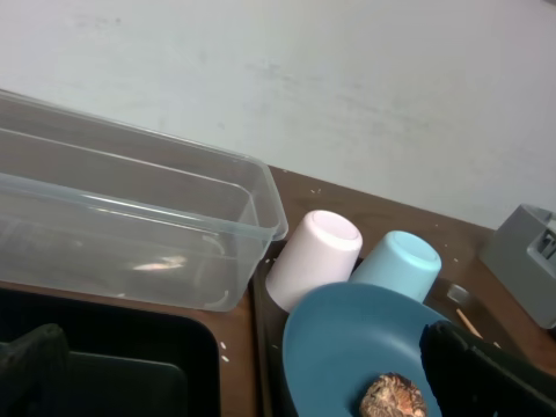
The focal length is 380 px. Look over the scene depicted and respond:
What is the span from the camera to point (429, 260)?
36.3cm

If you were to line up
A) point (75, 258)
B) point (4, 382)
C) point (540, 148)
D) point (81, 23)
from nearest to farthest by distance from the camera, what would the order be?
1. point (4, 382)
2. point (75, 258)
3. point (81, 23)
4. point (540, 148)

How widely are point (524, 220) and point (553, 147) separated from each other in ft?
0.640

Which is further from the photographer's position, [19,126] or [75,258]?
[19,126]

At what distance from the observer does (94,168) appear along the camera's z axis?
35.3 centimetres

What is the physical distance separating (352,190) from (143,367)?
496 mm

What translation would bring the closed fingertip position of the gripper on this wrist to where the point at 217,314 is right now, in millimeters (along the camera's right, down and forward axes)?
(-44, 58, 228)

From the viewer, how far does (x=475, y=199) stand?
0.716 meters

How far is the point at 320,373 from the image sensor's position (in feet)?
1.000

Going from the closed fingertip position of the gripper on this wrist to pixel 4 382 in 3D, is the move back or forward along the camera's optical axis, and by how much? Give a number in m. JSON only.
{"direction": "back", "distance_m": 0.028}

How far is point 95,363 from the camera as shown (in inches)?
9.53

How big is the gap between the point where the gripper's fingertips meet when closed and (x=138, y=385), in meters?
0.189

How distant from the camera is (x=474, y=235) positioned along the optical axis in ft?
2.279

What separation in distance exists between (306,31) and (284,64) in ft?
0.173

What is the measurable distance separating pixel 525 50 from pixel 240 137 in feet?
1.463

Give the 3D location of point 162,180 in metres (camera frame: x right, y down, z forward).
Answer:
(-0.117, -0.028, 0.371)

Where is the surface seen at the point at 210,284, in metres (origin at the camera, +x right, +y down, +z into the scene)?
(-0.056, 0.062, 0.303)

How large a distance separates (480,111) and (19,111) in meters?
0.641

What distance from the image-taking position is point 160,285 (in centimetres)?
29.6

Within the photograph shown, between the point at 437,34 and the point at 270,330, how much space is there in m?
0.489

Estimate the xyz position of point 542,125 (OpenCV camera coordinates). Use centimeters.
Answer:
(43.4, -13.6, 65.5)

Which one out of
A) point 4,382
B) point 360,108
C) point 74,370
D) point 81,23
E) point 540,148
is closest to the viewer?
point 4,382

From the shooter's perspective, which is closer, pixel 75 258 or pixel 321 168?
pixel 75 258

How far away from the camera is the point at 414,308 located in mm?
355

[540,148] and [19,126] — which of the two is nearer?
[19,126]

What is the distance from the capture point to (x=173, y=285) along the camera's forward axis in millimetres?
298

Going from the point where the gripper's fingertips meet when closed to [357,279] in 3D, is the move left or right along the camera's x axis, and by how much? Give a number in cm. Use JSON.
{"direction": "right", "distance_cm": 8.6}
